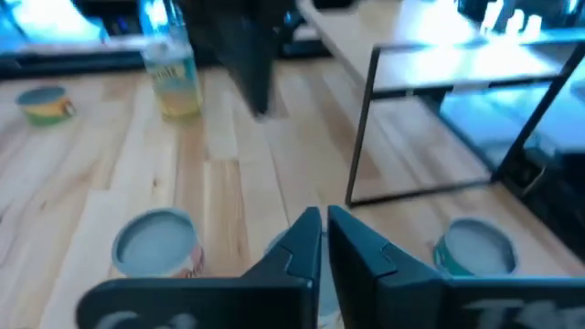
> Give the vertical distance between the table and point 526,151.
about 5.3 cm
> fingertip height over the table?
about 17.3 cm
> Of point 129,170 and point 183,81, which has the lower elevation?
point 129,170
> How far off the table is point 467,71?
about 15.2 cm
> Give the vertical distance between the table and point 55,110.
about 1.8 cm
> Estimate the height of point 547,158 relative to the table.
about 5.7 cm
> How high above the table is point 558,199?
about 3.1 cm
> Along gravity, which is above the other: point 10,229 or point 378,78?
point 378,78
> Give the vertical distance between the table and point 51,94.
about 3.2 cm
